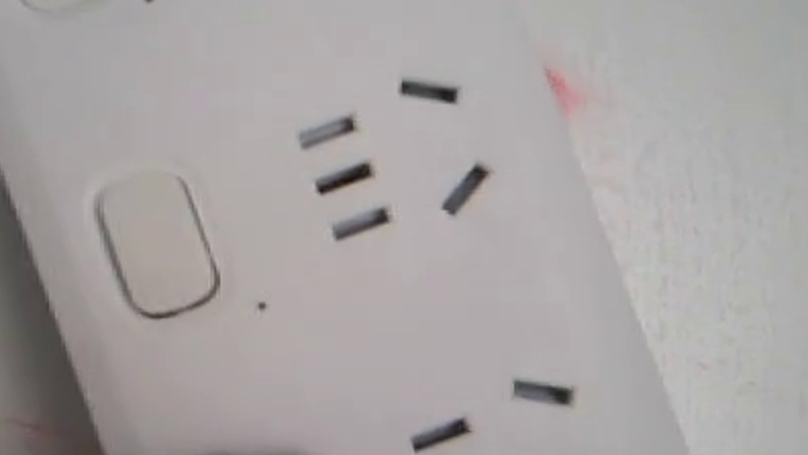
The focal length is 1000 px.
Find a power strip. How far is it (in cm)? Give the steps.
Position in the image: (300, 196)
Endpoints: (103, 439), (609, 254)
Size in pixels = sqrt((609 - 103)**2 + (439 - 254)**2) = 539 px
Physical size ~ 7.0 cm
Depth = focal length * physical size / size in pixels = 1000 * 7.0 / 539 = 13.0 cm
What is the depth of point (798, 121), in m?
0.161
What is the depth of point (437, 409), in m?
0.129
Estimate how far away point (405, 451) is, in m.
0.129
